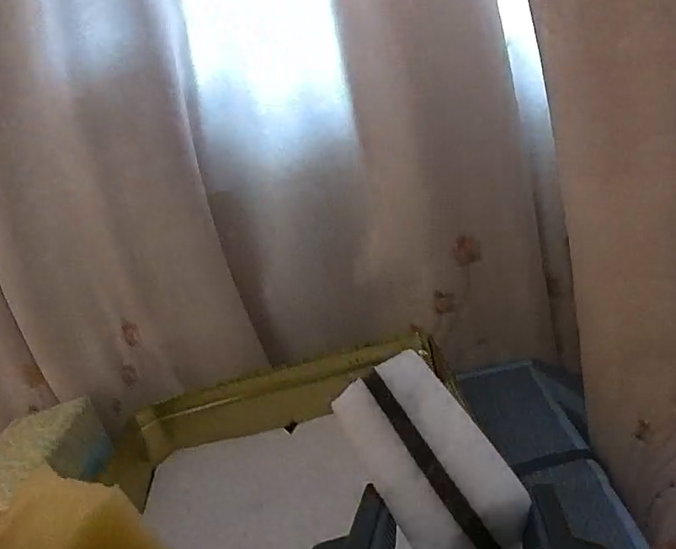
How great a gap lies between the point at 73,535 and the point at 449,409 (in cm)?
10.9

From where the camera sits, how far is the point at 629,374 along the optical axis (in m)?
0.208

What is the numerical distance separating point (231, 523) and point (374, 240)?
183 mm

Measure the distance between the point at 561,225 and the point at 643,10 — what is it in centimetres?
17.4

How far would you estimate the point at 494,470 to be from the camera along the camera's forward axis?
0.100 meters

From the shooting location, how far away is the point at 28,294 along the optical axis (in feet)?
1.112

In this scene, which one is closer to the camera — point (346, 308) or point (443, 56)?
point (443, 56)

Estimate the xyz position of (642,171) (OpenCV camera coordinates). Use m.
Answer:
(0.114, -0.044, 0.173)

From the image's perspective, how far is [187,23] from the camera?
11.15 inches

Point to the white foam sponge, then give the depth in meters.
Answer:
[439,476], 0.104 meters

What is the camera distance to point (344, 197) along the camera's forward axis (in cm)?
31.1

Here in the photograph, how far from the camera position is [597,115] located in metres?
0.181

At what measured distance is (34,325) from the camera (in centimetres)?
34.8

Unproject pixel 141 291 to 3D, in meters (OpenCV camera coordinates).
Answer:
(-0.133, 0.007, 0.331)

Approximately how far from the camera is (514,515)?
3.72 inches

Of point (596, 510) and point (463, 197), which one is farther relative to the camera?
point (463, 197)

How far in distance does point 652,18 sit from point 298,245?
0.233 m

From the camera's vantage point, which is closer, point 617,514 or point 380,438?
point 380,438
